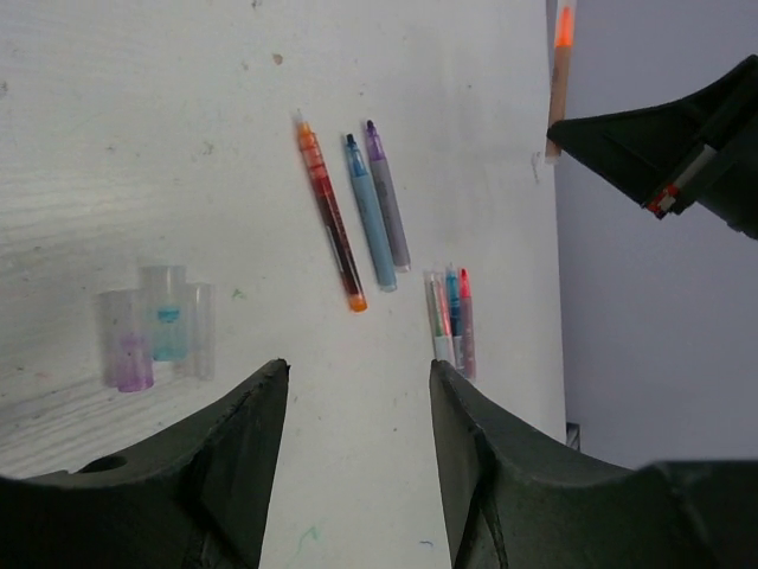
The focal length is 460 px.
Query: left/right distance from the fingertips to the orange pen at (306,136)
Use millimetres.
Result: left 34
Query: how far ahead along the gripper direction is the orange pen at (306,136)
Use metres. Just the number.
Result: 0.148
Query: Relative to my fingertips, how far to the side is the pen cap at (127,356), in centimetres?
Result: left 9.2
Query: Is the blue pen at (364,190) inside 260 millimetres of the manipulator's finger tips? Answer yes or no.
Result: Yes.
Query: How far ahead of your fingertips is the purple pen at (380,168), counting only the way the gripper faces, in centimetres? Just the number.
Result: 18.0
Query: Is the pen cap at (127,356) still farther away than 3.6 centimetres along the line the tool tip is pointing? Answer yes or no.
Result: No.
